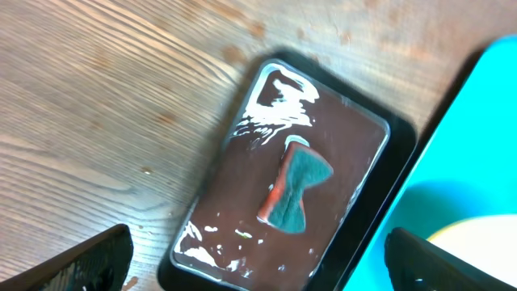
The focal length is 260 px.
lateral correction for the sponge located at [305, 170] ... Right
the black tray located at [349, 241] separation from fingertips ... 25.0 cm
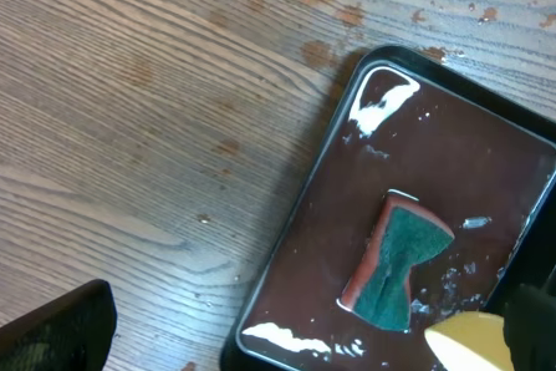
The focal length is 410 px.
lateral correction for the sponge located at [411, 238] ... Right
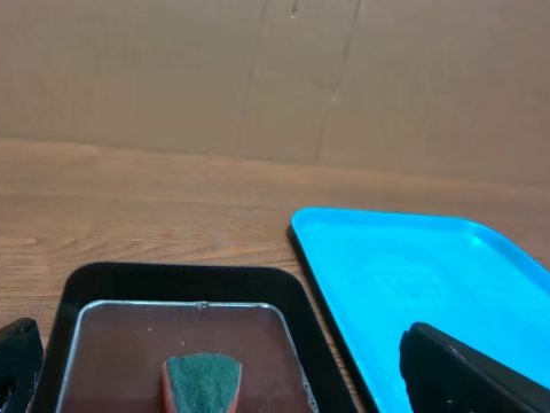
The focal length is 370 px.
lateral correction for the sponge located at [202, 376] ... Left
